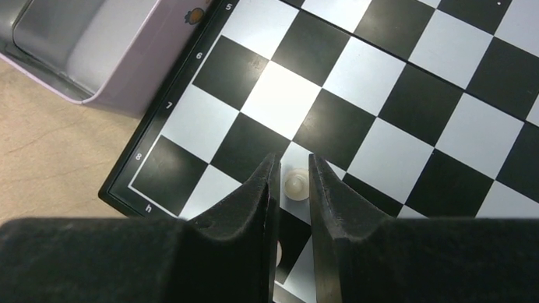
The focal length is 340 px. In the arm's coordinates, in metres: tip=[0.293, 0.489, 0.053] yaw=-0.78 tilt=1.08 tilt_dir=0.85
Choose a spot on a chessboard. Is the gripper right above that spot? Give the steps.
Chessboard: pixel (402, 54)
Going straight down, the gripper lands at: (299, 163)
Offset right in the picture ~ 0.053 m
Offset up in the picture ~ 0.055 m
Picture right, in the arm's axes = (cos(yaw), sin(yaw)) = (cos(-0.78), sin(-0.78)) = (0.711, -0.703)
Picture up, in the arm's axes = (-sin(yaw), cos(yaw)) = (0.703, 0.711)
Move = offset right * picture right + offset up * picture up = 0.053 * (0.711, -0.703) + 0.055 * (0.703, 0.711) = (0.076, 0.002) m
Goal = tip + move = (0.293, 0.489) + (0.076, 0.002) = (0.369, 0.491) m
Distance to move = sqrt(0.076**2 + 0.002**2) = 0.076 m
Lined up (within 0.02 m)? 0.076 >= 0.02, so no
